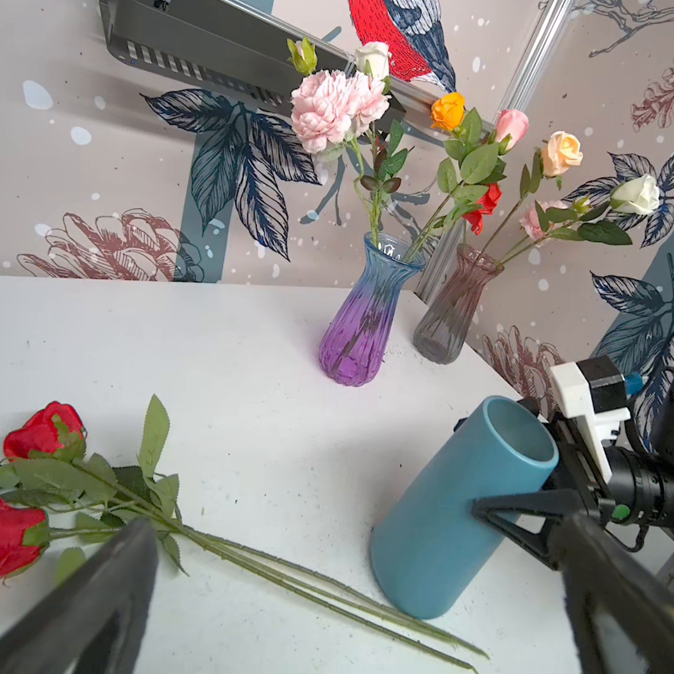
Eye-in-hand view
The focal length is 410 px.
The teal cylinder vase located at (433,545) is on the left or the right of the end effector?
right

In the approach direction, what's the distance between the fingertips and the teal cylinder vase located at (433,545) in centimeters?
17.8cm

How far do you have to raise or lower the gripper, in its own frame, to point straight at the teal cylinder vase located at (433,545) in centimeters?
down 26.7cm

